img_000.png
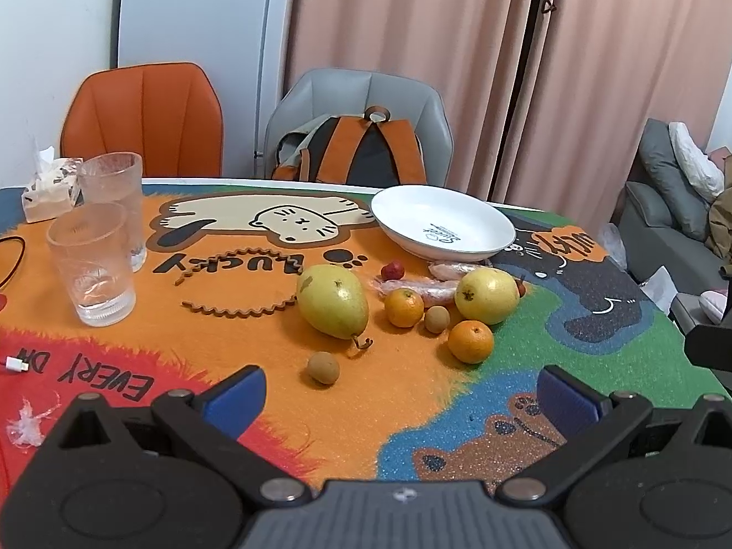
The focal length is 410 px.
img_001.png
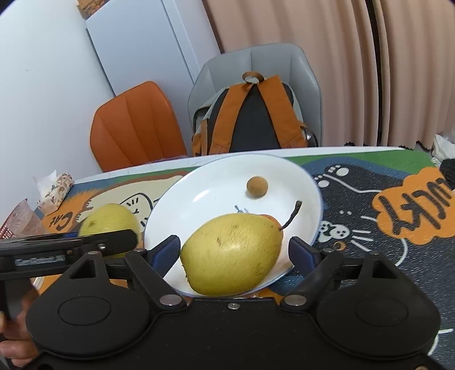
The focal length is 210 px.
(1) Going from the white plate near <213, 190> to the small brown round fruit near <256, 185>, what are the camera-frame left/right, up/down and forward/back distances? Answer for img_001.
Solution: 2.2 inches to the right; 0.3 inches up; 1.3 inches back
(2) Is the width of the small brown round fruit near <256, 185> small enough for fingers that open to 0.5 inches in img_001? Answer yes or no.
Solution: no
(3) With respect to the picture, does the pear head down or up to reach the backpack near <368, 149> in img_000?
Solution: up
